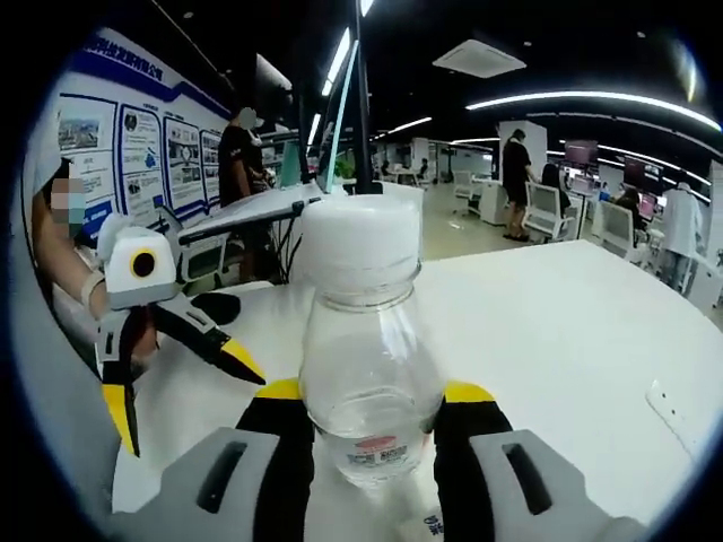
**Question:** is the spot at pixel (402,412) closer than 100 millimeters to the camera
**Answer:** Yep.

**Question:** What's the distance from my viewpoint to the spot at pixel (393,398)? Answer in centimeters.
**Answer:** Approximately 7 centimeters.

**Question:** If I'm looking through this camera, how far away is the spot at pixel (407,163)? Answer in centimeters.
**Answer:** 504 centimeters from the camera.

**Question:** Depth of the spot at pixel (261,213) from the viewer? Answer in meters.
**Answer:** Looks like 0.29 meters.

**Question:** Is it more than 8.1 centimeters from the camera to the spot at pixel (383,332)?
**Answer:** Nope.

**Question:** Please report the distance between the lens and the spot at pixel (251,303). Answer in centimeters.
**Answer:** 35 centimeters or so.

